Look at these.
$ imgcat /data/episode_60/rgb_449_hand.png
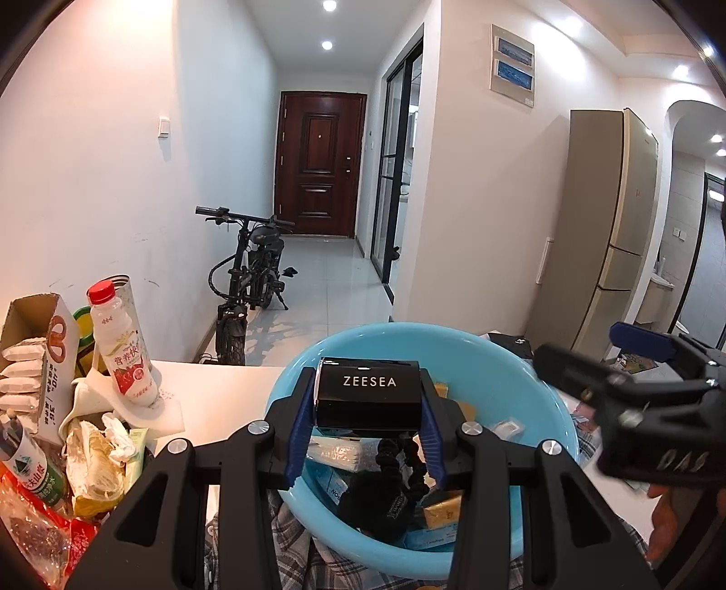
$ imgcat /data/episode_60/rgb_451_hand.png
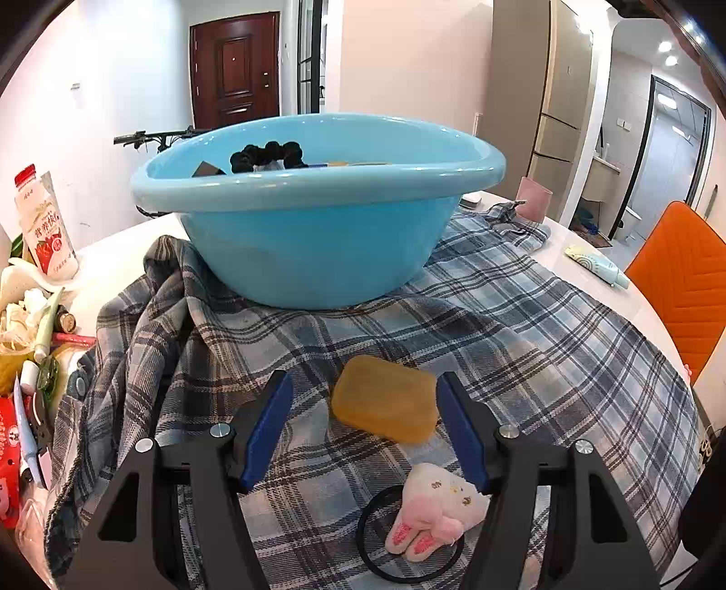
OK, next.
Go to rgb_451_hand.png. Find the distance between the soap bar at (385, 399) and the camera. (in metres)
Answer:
About 0.14 meters.
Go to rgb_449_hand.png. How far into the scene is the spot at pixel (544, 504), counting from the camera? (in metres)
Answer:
About 0.04 meters.
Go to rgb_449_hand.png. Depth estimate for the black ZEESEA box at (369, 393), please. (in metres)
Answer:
About 0.10 meters.
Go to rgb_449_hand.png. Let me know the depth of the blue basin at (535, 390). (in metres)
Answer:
About 0.26 meters.
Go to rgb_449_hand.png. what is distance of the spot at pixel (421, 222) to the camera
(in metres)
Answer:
About 1.39 meters.
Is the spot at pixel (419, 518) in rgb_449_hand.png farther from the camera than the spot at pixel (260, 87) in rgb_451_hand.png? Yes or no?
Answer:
No.
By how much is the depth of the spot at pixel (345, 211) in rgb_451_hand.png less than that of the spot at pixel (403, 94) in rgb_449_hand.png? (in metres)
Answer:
1.73 meters.
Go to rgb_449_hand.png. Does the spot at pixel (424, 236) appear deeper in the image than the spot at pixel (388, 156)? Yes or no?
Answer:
No.
